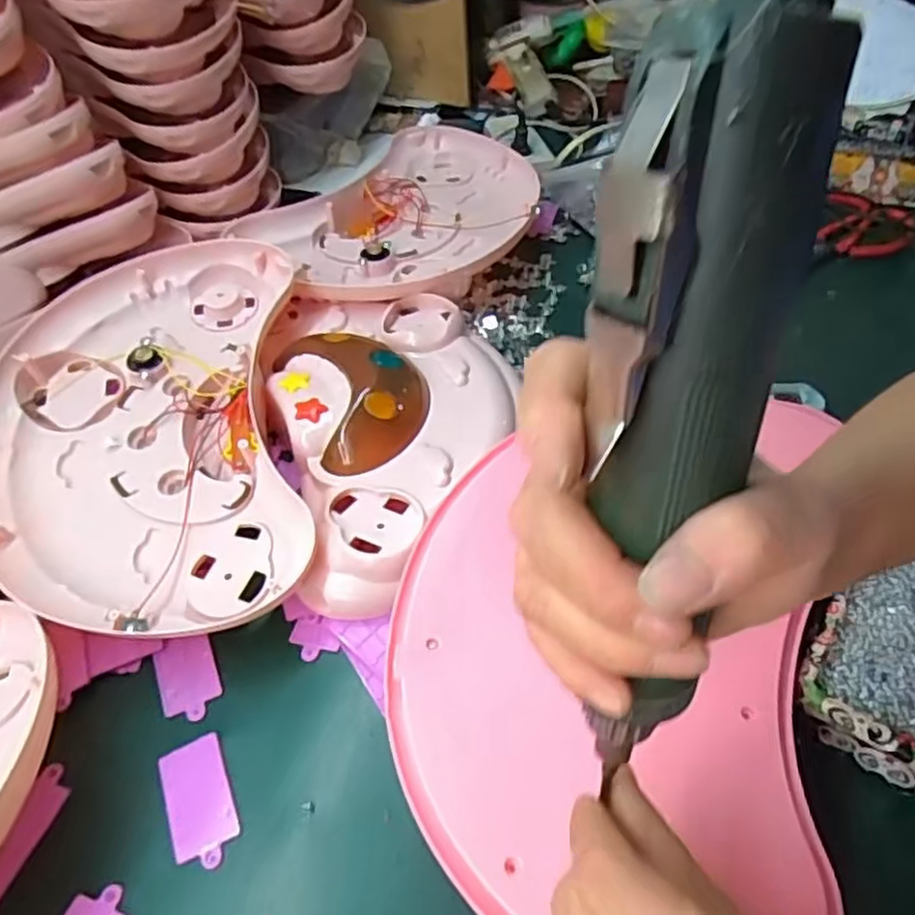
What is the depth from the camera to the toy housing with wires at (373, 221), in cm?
70.5
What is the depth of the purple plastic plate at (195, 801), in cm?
38.5
